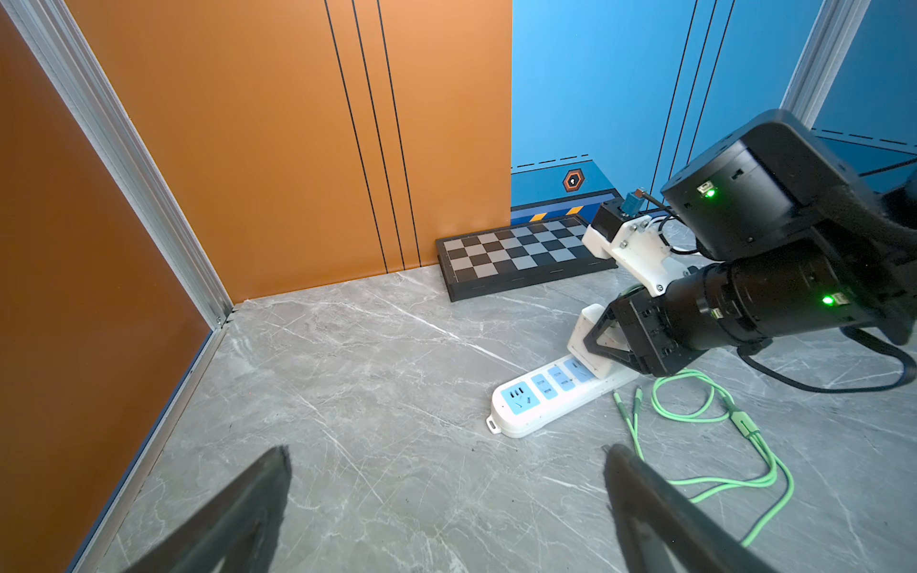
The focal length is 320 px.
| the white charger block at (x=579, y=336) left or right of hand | Right |
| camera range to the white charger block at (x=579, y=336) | 15 inches |
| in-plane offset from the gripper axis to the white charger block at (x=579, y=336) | Right: 6 inches and down: 5 inches |
